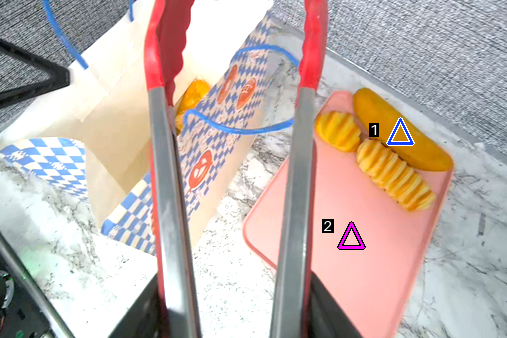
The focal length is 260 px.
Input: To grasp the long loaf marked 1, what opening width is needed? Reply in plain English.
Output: Maybe 5.9 cm.
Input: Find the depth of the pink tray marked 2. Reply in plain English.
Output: About 45.5 cm from the camera.
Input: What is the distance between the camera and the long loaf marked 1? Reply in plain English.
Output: The camera is 49.2 cm from the long loaf marked 1.
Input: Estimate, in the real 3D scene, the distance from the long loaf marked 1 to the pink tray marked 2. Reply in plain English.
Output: About 20.4 cm, straight-line.
